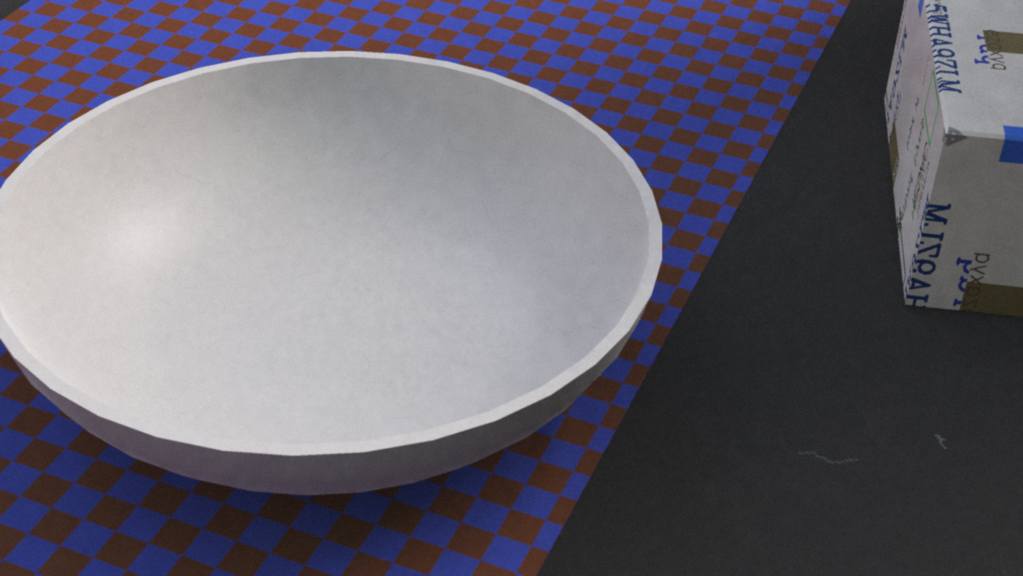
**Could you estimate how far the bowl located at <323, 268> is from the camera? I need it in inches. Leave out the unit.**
15.9

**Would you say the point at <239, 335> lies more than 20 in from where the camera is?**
no

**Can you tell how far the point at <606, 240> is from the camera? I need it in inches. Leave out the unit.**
14.9

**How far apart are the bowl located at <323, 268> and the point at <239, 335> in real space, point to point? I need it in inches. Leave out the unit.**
1.3

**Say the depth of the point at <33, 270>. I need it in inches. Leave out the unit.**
14.2

